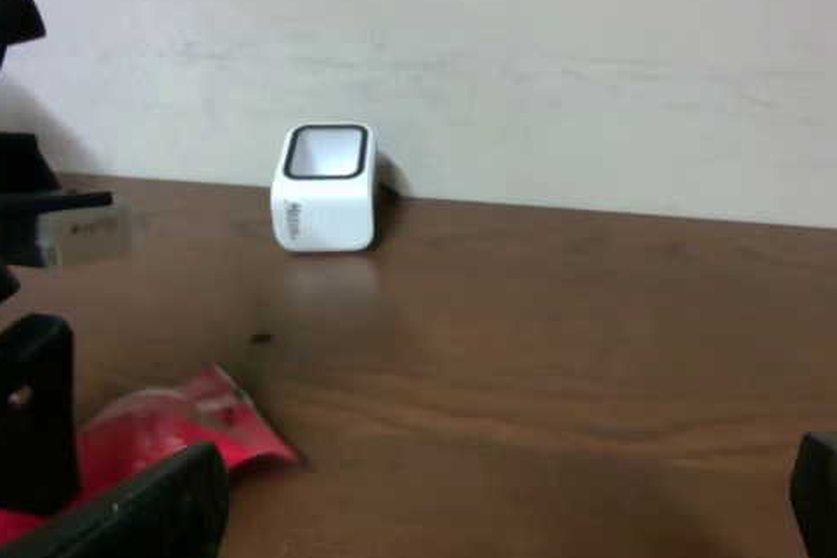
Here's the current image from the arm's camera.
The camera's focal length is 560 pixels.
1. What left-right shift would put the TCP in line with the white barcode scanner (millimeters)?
154 millimetres left
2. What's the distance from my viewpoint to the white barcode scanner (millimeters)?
about 478 millimetres
